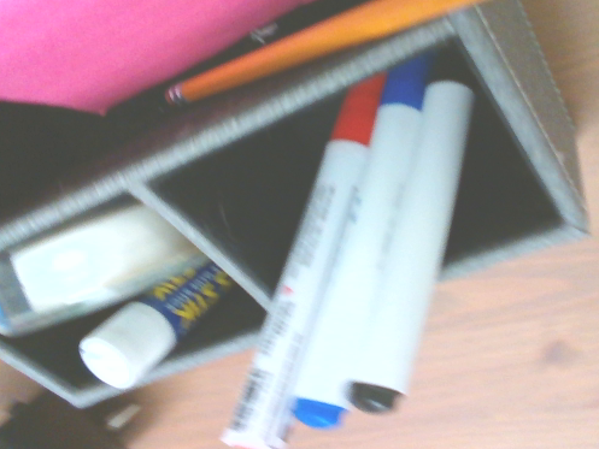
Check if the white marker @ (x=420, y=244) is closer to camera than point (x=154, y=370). Yes
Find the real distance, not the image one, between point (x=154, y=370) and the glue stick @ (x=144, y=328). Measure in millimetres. Approximately 17 millimetres
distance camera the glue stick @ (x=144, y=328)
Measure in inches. Approximately 9.3 inches
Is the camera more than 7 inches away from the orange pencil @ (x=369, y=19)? No
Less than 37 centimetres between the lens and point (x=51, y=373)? Yes
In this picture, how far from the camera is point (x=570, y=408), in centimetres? Approximately 29.5 centimetres
